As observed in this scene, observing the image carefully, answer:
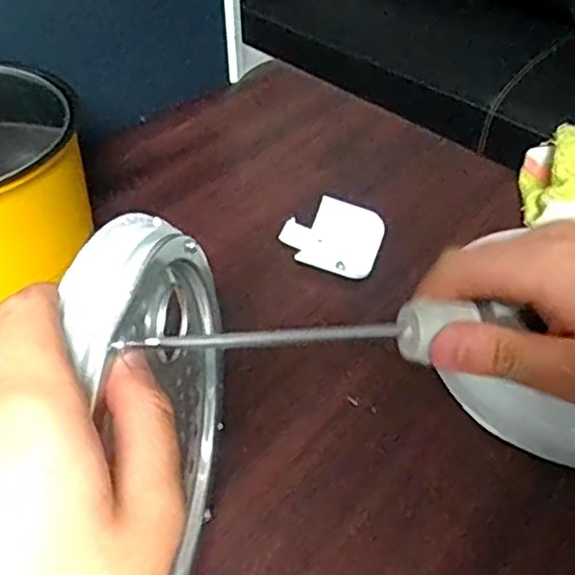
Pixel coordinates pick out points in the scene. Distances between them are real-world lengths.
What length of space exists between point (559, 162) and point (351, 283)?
0.215m

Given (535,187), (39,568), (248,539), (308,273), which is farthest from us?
(535,187)

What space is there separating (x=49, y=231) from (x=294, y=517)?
0.880 ft

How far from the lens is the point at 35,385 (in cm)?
17.8

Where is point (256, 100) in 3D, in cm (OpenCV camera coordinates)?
(-3.4, -20.5, 71.8)

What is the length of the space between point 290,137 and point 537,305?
1.552 ft

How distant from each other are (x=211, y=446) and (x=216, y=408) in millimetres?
20

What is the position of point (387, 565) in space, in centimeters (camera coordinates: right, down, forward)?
(5.5, 15.1, 37.1)

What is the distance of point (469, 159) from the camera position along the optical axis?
2.139 ft

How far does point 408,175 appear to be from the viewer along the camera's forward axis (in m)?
0.615

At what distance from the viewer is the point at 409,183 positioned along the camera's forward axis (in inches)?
23.77

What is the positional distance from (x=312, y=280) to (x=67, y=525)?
1.203ft

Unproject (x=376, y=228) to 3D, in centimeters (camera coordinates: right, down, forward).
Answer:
(7.5, -4.9, 54.9)

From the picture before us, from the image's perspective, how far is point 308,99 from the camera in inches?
28.41

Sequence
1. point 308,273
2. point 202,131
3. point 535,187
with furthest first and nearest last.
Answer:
point 202,131
point 535,187
point 308,273

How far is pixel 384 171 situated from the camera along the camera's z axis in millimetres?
617

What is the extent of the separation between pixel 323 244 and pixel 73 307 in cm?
33.5

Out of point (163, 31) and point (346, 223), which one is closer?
point (346, 223)

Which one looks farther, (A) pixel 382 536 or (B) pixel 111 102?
(B) pixel 111 102

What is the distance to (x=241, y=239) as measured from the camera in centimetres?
56.9

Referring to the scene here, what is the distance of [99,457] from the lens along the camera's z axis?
0.182m

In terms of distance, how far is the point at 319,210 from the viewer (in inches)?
22.18

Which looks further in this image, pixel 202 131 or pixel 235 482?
pixel 202 131
